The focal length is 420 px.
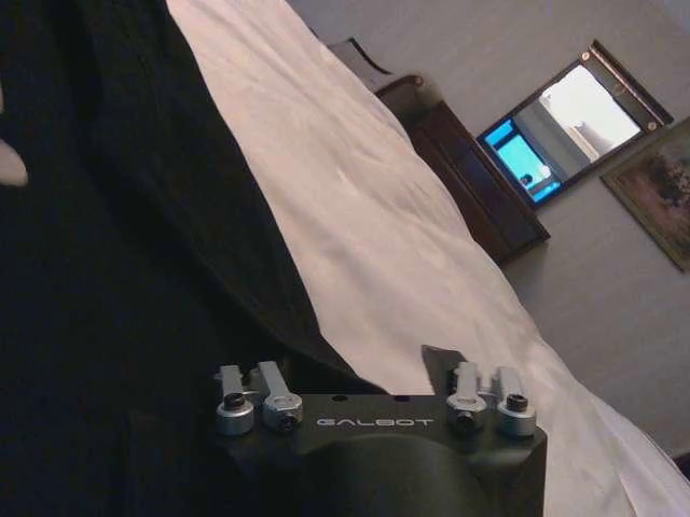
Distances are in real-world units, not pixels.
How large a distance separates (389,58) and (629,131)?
1.85 metres

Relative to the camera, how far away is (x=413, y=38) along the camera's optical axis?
3.39m

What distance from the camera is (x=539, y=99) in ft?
9.76

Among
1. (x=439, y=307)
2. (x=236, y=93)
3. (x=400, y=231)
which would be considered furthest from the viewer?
(x=400, y=231)

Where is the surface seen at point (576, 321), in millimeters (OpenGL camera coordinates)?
(1625, -418, -2896)

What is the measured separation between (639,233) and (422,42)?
2.13m

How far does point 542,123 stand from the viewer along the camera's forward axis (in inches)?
116.71

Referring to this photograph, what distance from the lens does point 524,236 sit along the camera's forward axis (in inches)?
102.16

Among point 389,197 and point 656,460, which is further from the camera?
point 656,460

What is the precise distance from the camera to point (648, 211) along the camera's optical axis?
2.72m

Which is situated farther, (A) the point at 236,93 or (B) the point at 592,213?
(B) the point at 592,213

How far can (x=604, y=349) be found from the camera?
9.260 feet

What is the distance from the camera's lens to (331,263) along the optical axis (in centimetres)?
26.9

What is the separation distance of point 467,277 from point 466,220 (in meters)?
2.18

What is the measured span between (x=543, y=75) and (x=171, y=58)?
3.40 m

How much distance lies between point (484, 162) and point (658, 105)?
116.4 centimetres

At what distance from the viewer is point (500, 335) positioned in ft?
1.87

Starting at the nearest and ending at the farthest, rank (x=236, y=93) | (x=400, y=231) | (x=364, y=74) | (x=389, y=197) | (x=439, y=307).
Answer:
(x=236, y=93), (x=439, y=307), (x=400, y=231), (x=389, y=197), (x=364, y=74)

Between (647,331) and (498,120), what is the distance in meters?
1.75

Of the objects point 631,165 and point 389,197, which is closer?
point 389,197

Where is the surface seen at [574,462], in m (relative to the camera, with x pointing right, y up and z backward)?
(0.247, -0.214, -0.444)

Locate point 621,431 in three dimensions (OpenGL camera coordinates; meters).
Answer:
(0.593, -0.361, -0.883)

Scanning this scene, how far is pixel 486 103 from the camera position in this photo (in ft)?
10.34
